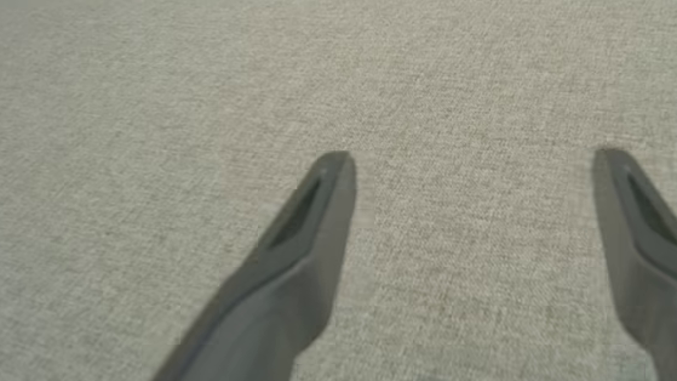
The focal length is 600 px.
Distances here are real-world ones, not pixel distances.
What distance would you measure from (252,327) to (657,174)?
139 mm

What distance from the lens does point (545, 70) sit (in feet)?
0.706

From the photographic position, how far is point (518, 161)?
185 millimetres

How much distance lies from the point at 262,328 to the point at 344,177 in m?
0.033

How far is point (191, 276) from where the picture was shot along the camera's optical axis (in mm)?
192

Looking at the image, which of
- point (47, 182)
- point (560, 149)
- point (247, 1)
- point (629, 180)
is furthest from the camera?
point (247, 1)

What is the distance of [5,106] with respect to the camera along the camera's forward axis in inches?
12.08

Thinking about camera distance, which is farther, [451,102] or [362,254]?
[451,102]

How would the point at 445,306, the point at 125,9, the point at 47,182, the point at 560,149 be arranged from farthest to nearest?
the point at 125,9, the point at 47,182, the point at 560,149, the point at 445,306

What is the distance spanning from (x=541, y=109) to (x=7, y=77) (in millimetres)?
270

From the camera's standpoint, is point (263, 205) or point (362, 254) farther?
point (263, 205)

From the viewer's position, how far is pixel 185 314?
18.3 centimetres

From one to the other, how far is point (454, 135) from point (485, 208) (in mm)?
36

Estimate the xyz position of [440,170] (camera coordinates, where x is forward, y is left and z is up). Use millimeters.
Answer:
(193, -33, 6)

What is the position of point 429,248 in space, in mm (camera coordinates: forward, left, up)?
(174, -26, -17)

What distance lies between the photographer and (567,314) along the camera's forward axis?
5.77 inches

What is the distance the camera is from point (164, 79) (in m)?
0.284

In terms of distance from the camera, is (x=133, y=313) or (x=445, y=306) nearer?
(x=445, y=306)

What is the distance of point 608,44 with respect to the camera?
21.8 cm

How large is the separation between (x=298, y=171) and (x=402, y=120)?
0.133ft

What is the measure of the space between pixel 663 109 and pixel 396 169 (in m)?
0.092

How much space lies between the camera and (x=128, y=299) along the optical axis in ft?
0.634

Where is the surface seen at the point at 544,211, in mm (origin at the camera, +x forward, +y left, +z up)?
(170, -60, -7)
